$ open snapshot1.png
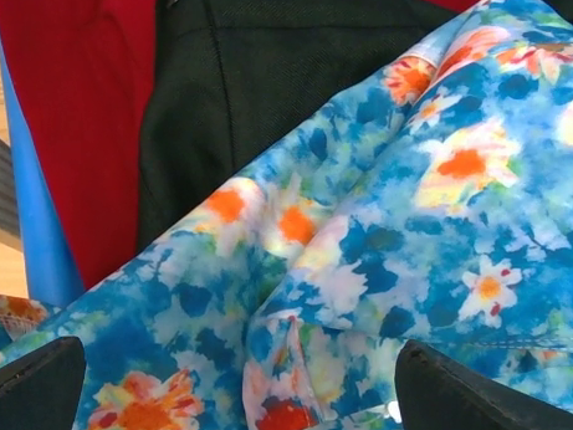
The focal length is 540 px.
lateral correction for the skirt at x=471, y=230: right
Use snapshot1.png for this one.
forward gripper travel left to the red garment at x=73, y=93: 147 mm
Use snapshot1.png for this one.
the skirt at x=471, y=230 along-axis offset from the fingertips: 44 mm
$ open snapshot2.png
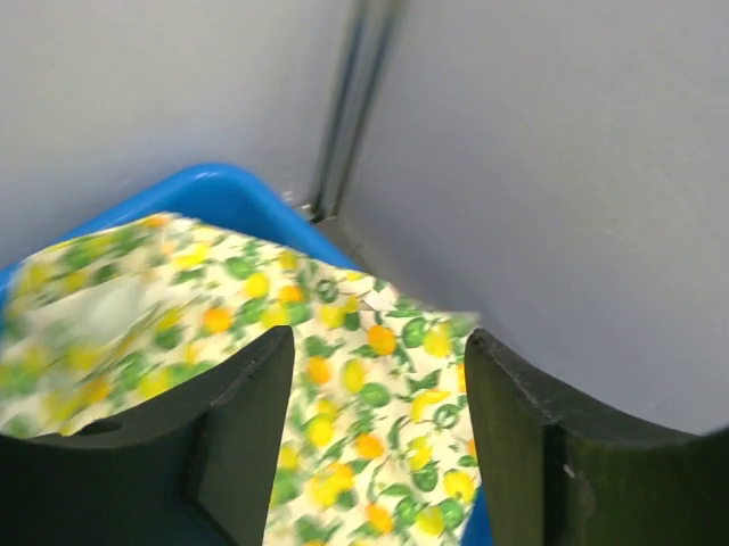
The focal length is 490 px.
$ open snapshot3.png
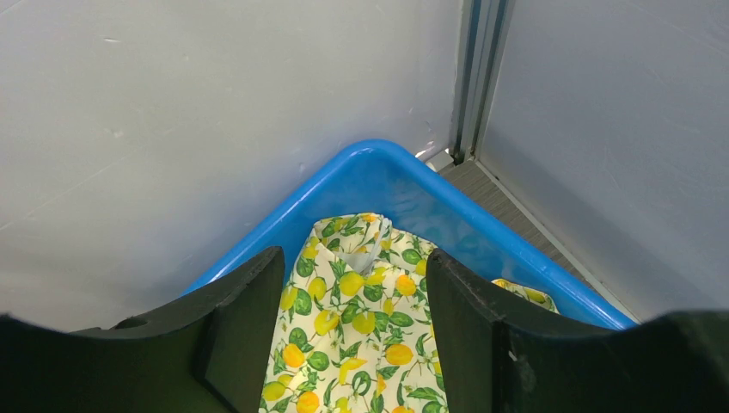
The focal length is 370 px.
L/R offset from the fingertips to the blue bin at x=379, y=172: right by 23 mm
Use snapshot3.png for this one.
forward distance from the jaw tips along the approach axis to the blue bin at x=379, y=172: 183 mm
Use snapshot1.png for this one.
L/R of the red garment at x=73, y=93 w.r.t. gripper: left
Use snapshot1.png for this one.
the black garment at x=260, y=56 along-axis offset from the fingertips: 117 mm
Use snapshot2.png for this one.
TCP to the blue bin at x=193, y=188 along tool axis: 211 mm
